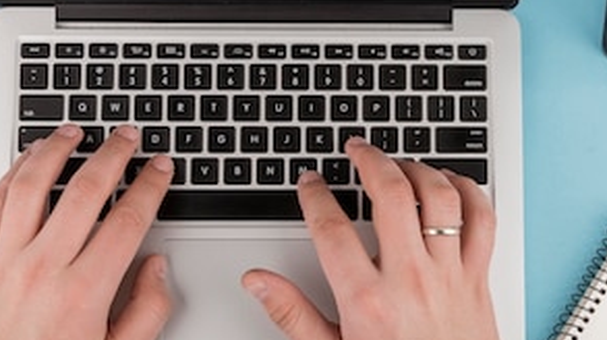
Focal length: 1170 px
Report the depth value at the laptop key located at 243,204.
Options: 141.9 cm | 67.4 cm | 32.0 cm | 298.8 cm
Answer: 67.4 cm
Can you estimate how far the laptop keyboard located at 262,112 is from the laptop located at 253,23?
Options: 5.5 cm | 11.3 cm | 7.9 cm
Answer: 5.5 cm
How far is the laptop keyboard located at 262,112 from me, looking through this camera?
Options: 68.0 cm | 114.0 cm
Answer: 68.0 cm
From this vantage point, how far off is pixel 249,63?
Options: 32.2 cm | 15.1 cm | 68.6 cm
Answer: 68.6 cm
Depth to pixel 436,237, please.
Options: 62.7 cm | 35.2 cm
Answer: 62.7 cm
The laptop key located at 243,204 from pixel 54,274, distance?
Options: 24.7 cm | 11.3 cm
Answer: 11.3 cm
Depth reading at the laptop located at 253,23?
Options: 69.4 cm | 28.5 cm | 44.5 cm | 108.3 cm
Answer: 69.4 cm
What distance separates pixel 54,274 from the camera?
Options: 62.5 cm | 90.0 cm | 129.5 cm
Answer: 62.5 cm
